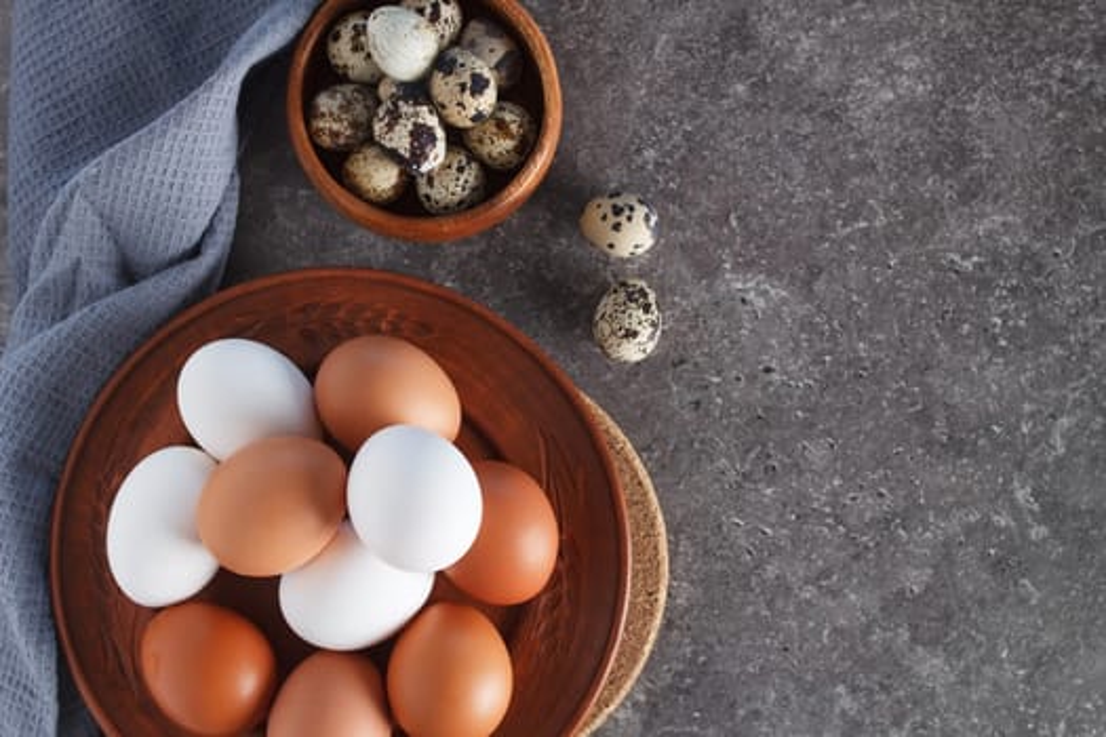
Please, the length of the white chicken egg at column 161, row 529 in cm? Roughly 5.3 cm
Ignore everything else; how wide is the brown chicken egg at column 272, row 506 in cm? Roughly 4.1 cm
Do you know how wide the speckled quail egg at column 628, row 321 is in cm? Roughly 2.5 cm
Tell me the distance from the viewpoint to the white chicken egg at column 161, row 529. Measure in cm. Roughly 58.6 cm
Need depth of the speckled quail egg at column 628, row 321 from the camera. Measure in cm. Roughly 67.2 cm
